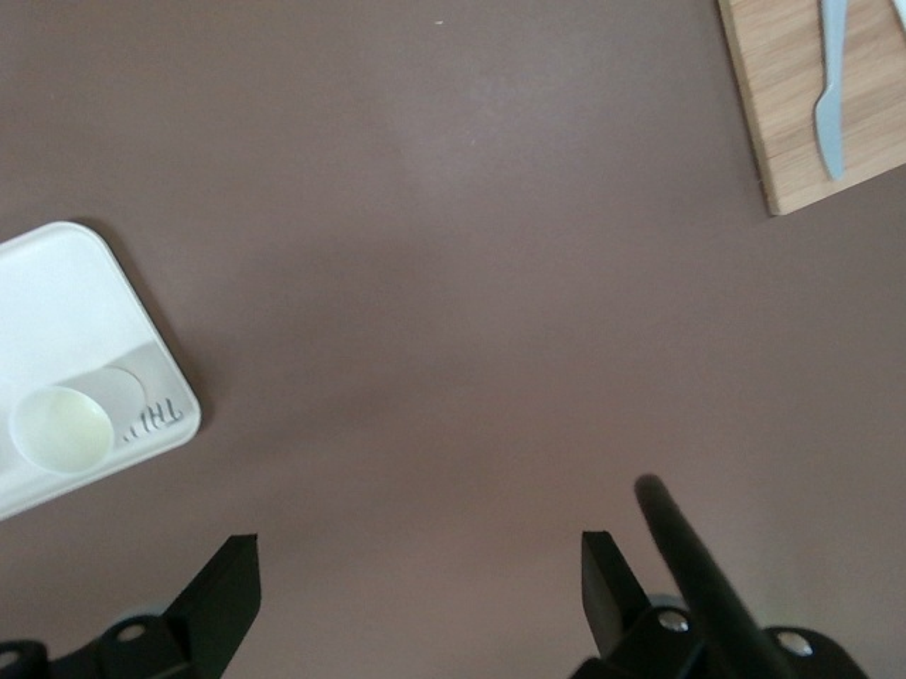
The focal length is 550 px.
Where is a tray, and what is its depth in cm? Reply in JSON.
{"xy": [74, 317], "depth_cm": 48.3}
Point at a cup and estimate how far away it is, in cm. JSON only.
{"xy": [67, 425], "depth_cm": 45.0}
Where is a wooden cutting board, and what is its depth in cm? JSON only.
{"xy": [772, 34], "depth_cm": 46.3}
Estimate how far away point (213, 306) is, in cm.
49.4
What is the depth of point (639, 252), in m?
0.516
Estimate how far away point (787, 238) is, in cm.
52.4
